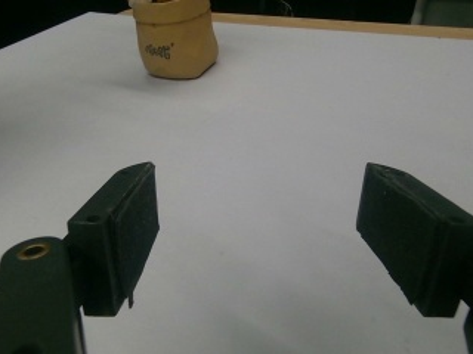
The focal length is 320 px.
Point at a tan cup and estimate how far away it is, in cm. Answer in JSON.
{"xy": [178, 44], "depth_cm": 31.1}
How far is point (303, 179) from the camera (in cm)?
20.5
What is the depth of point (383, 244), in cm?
9.1
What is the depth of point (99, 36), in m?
0.498
